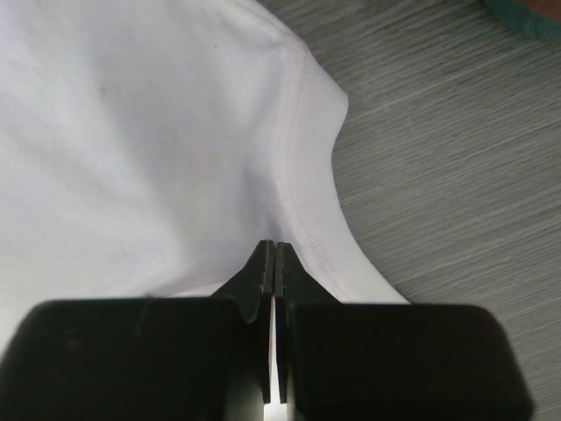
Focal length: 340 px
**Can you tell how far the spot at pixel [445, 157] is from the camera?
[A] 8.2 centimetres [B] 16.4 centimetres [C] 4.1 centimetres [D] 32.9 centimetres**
B

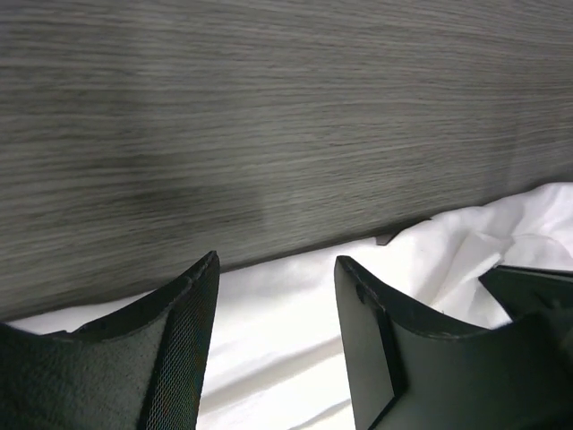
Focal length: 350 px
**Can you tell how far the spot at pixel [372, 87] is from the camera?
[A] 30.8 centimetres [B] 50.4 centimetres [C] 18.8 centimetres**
C

